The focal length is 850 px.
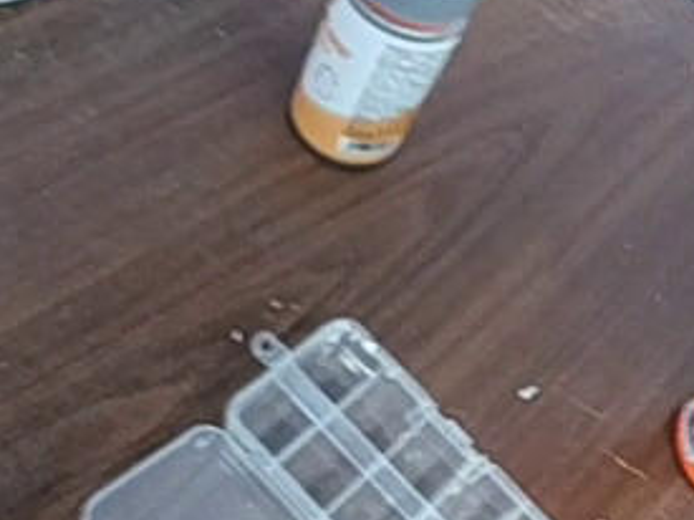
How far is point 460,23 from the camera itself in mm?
319

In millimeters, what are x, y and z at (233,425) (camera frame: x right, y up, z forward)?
(-40, -58, 291)

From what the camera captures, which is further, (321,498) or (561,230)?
(561,230)

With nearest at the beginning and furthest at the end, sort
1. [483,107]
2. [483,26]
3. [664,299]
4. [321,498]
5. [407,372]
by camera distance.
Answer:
[321,498], [407,372], [664,299], [483,107], [483,26]

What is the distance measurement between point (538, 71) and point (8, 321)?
315 millimetres

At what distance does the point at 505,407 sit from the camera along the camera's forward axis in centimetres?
34.5

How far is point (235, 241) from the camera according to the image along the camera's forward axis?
0.348 m

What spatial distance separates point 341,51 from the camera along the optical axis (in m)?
0.335

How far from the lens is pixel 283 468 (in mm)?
297

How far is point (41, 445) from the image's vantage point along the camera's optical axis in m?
0.279

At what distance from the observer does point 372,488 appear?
0.994ft

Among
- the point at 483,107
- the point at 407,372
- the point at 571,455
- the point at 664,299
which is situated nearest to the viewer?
the point at 407,372

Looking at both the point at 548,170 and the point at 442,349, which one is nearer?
the point at 442,349

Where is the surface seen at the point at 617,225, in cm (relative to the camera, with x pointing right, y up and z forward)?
(13.8, 1.8, 42.0)

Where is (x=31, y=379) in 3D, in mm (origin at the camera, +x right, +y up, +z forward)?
(-114, -43, 291)

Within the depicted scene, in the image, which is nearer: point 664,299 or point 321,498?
point 321,498

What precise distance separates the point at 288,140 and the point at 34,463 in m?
0.184

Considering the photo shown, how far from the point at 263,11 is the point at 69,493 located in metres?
0.262

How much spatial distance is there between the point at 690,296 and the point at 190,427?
262 millimetres

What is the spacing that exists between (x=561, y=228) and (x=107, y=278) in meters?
0.217

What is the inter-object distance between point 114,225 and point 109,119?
5.6 cm

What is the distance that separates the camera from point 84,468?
280 millimetres

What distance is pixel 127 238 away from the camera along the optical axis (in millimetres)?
333
